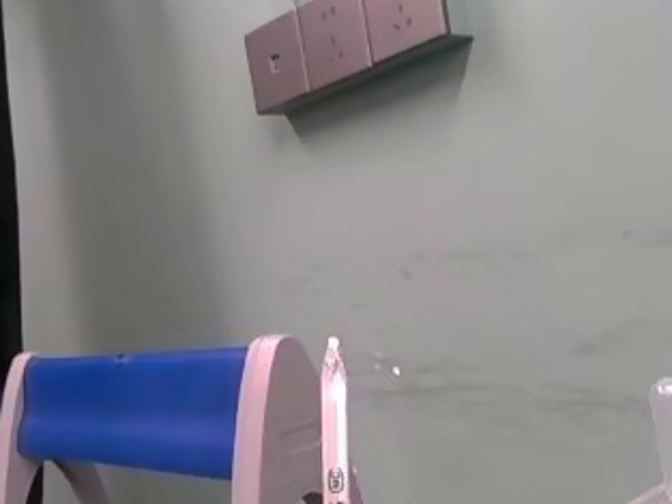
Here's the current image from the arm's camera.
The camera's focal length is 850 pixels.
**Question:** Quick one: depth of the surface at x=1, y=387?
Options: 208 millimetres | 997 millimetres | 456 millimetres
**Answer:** 997 millimetres

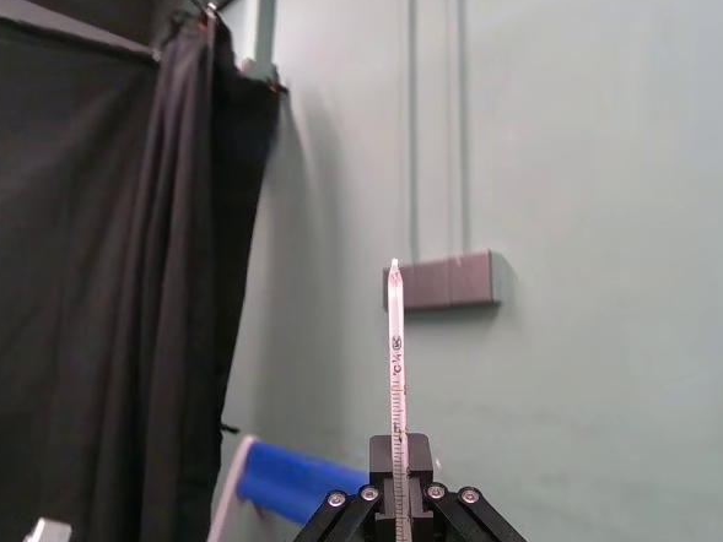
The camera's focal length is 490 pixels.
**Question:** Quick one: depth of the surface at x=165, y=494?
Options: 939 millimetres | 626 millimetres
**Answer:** 939 millimetres

